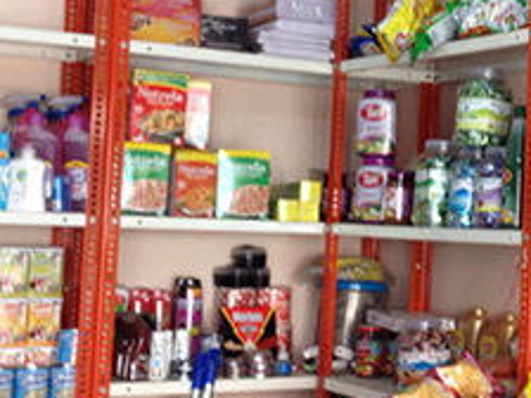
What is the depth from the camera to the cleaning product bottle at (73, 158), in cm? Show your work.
Edge pixels: (75, 108), (75, 212)
Physical span parallel to the image plane ~ 28.7 cm
Span in pixels = 212 - 108 = 104 px
Focal length ~ 1180 px
Depth = focal length * physical span / span in pixels = 1180 * 28.7 / 104 = 325.6 cm
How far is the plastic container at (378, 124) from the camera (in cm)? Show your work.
Edge pixels: (378, 88), (375, 158)
Physical span parallel to the image plane ~ 20.9 cm
Span in pixels = sqrt((378 - 375)**2 + (158 - 88)**2) = 70 px
Depth = focal length * physical span / span in pixels = 1180 * 20.9 / 70 = 352.3 cm
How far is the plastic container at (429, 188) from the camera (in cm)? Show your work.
Edge pixels: (434, 139), (428, 227)
Physical span parallel to the image plane ~ 24.0 cm
Span in pixels = sqrt((434 - 428)**2 + (227 - 139)**2) = 88 px
Depth = focal length * physical span / span in pixels = 1180 * 24.0 / 88 = 321.8 cm
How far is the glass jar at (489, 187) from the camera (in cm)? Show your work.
Edge pixels: (492, 145), (487, 228)
Physical span parallel to the image plane ~ 21.0 cm
Span in pixels = sqrt((492 - 487)**2 + (228 - 145)**2) = 83 px
Depth = focal length * physical span / span in pixels = 1180 * 21.0 / 83 = 298.6 cm
